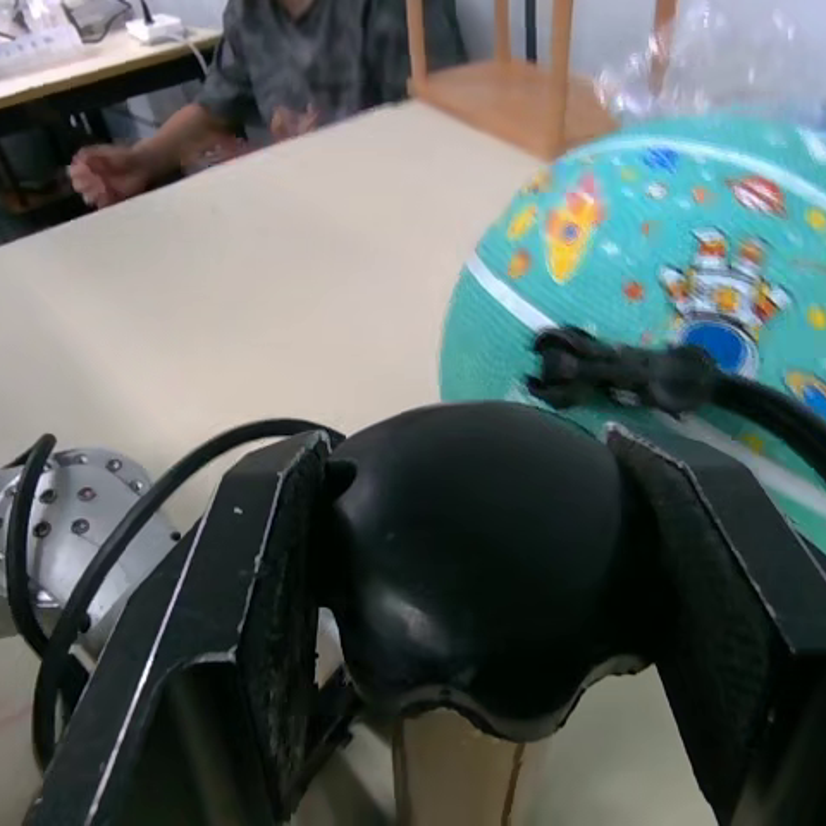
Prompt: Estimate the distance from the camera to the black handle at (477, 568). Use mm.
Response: 73 mm

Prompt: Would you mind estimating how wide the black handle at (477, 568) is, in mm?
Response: 37 mm

